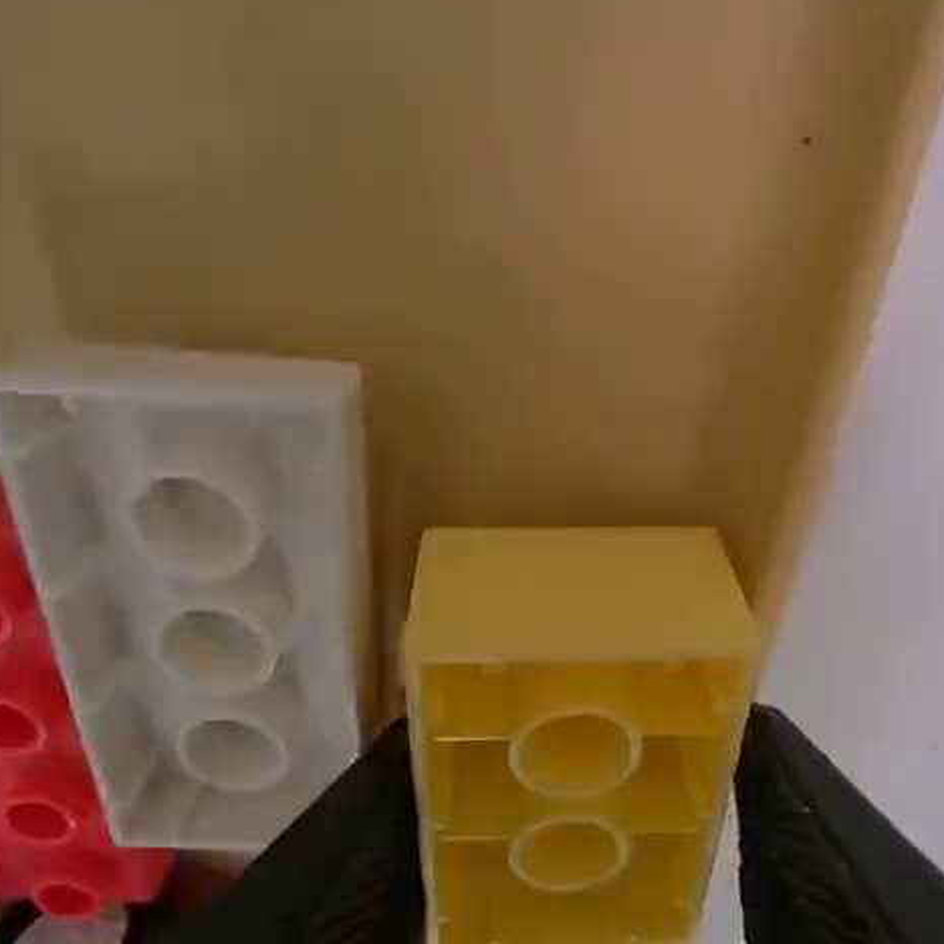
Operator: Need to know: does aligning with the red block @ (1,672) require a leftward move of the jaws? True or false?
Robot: True
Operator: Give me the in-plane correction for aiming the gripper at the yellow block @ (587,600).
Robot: Left by 0.0cm, then up by 3.0cm
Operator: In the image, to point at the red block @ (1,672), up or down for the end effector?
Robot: Up
